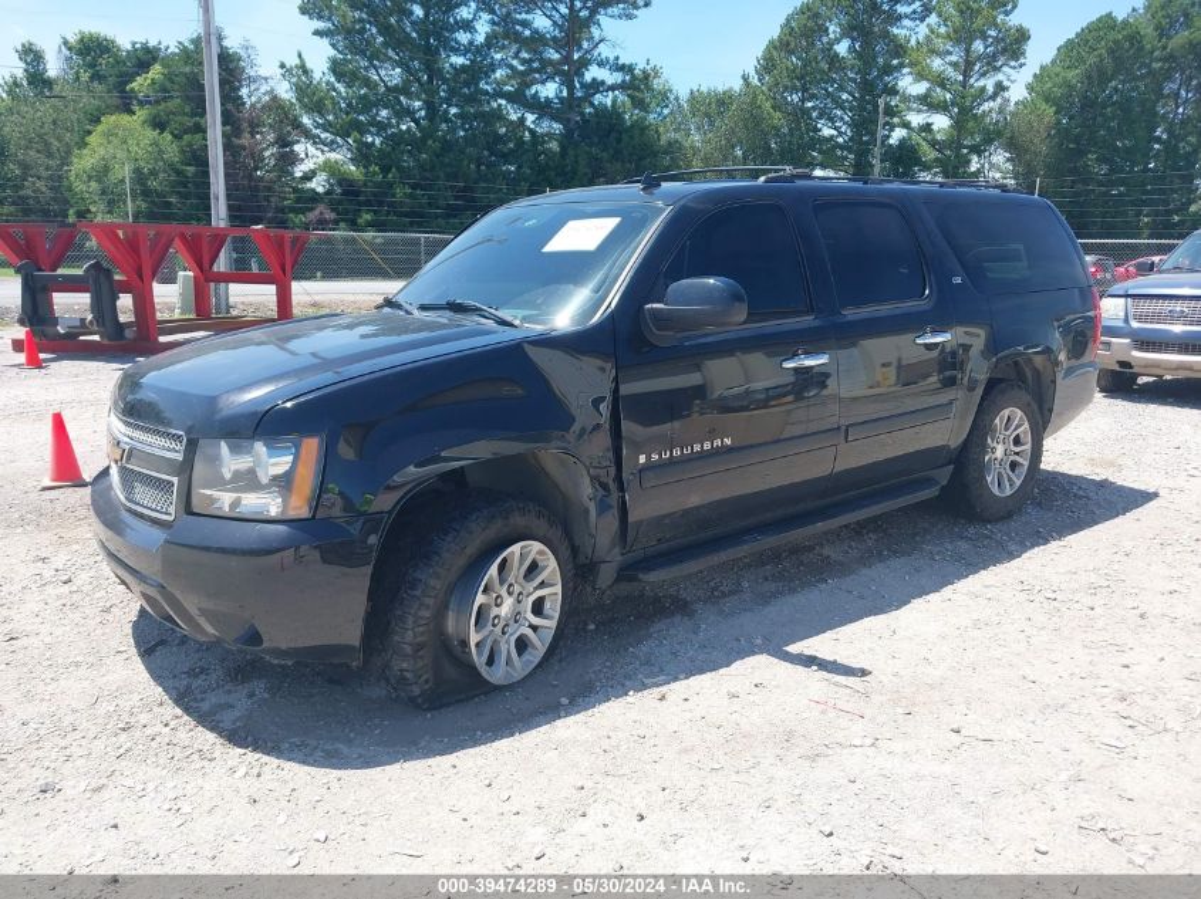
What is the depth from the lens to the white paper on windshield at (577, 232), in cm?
432.8
